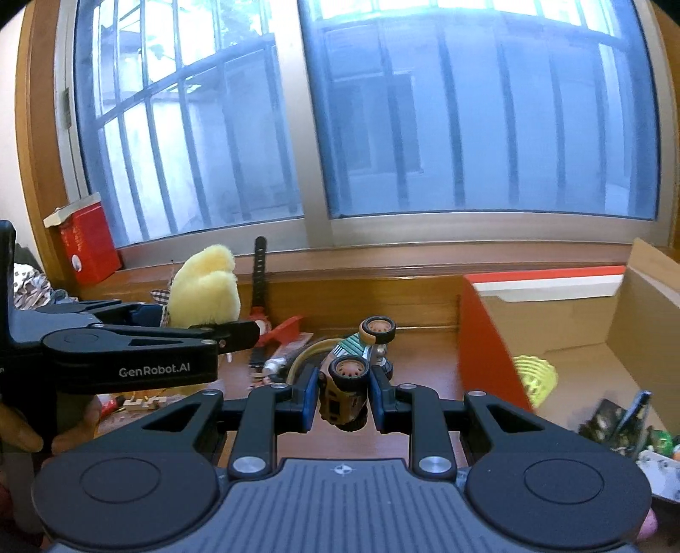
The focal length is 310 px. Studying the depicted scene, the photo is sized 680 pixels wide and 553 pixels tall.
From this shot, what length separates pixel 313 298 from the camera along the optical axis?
1.525ft

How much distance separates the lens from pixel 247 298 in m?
0.487

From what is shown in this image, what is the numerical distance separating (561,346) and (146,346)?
1.467ft

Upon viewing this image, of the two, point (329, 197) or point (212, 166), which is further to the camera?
point (212, 166)

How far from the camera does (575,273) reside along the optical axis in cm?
30.7

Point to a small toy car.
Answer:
[349,379]

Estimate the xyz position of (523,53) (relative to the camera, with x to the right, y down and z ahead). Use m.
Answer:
(0.301, -0.408, 0.348)

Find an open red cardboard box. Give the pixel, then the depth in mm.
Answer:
(480, 332), 274 mm

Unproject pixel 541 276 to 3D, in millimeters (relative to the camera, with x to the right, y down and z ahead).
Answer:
(226, -23, 313)

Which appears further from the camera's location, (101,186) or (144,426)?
(101,186)

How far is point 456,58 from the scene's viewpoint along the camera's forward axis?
0.382 m

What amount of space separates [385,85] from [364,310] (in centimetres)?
36.1

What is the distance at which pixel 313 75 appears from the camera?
1.394ft

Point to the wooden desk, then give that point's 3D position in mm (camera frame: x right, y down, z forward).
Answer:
[425,362], at (103, 83, 389)

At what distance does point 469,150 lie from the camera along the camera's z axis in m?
0.467

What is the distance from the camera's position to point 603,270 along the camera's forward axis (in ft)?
0.979

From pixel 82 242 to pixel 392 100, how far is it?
75.3cm

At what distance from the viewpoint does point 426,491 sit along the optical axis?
0.049 metres

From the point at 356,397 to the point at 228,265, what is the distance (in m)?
0.113

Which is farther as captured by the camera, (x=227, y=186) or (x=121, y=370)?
(x=227, y=186)
